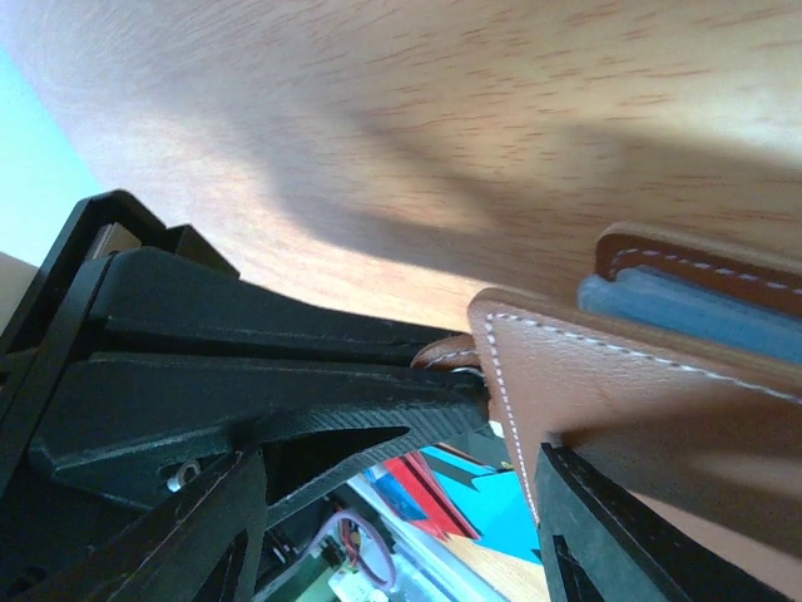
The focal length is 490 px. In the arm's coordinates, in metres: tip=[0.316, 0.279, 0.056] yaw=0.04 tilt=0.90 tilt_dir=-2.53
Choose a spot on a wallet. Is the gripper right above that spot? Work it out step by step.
Wallet: at (689, 419)
Going straight down, the gripper lands at: (428, 446)
Gap right in the picture ≈ 0.030 m
Gap up in the picture ≈ 0.032 m
Picture right, in the arm's axes = (cos(yaw), sin(yaw)) = (cos(0.04), sin(0.04)) = (0.999, 0.040)
Picture up, in the arm's axes = (-sin(yaw), cos(yaw)) = (-0.040, 0.999)
Move = gap right × picture right + gap up × picture up = 0.030 × (0.999, 0.040) + 0.032 × (-0.040, 0.999) = (0.029, 0.033) m
New position = tip + move = (0.316, 0.279) + (0.029, 0.033) = (0.345, 0.312) m
Length of the move = √(0.029² + 0.033²) = 0.044 m
Lined up (within 0.02 m)? 0.044 ≥ 0.02, so no
